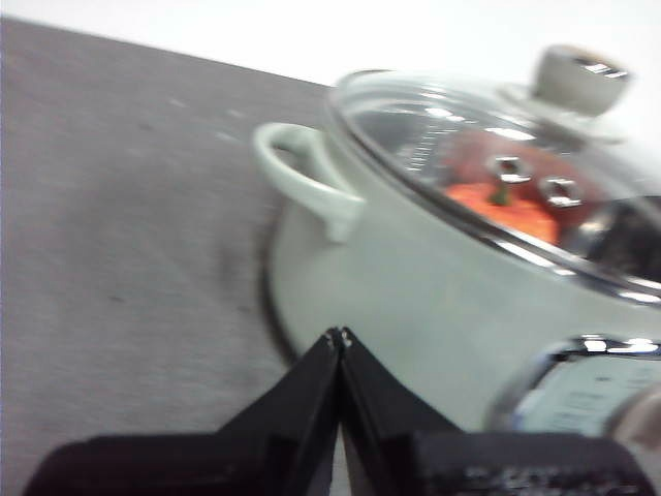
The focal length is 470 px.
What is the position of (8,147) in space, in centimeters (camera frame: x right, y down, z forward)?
(-25.8, -8.0, 36.9)

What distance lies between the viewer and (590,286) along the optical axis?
0.557ft

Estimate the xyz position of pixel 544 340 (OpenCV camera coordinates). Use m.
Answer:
(0.080, 0.035, 0.181)

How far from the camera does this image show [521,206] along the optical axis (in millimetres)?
298

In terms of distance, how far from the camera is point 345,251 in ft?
0.706

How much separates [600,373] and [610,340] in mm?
15

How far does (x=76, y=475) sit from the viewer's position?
0.052 m

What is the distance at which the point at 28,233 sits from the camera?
0.984 feet

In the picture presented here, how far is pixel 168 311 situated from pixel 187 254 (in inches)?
2.21

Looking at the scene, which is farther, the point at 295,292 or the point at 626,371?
the point at 295,292

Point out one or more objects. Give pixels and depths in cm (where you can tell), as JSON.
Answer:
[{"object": "orange pumpkin", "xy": [508, 209], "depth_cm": 29.2}, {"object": "steamer", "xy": [414, 300], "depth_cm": 19.8}, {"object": "lid", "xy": [495, 165]}]

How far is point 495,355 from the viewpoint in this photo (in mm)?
190

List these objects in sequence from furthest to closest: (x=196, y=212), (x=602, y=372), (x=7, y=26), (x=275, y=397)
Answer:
(x=7, y=26) → (x=196, y=212) → (x=602, y=372) → (x=275, y=397)

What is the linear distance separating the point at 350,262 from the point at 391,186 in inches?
1.65

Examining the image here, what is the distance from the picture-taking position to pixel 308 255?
0.791 ft

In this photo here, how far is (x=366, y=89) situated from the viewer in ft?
0.969

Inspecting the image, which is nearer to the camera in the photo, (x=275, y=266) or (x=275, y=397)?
(x=275, y=397)
